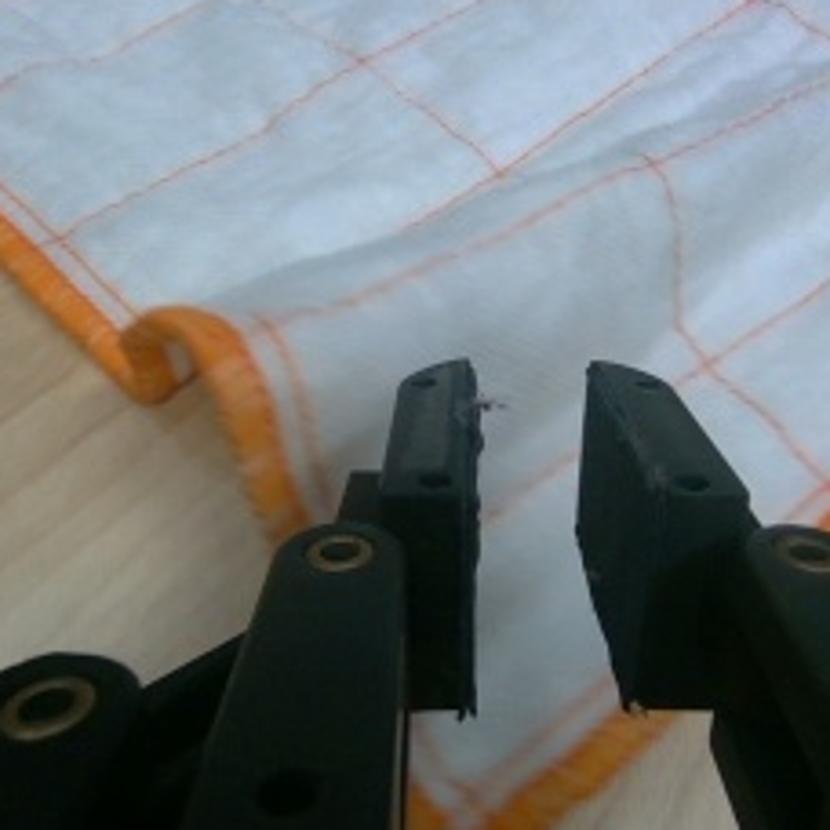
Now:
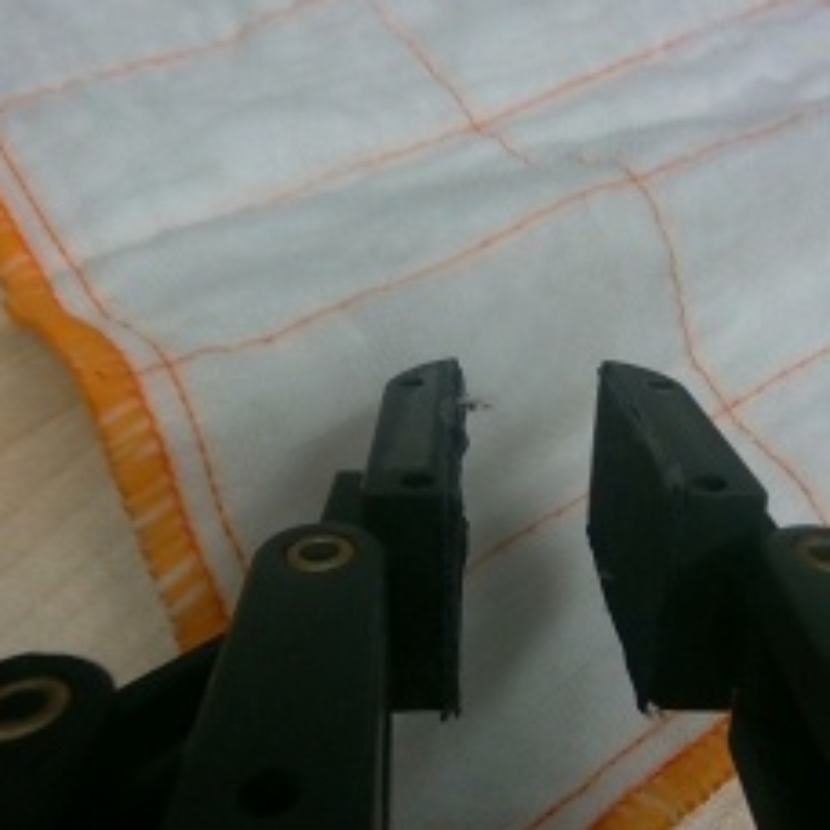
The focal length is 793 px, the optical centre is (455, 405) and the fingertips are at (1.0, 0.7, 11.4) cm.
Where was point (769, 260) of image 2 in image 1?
[746, 239]
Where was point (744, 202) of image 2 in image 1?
[737, 185]
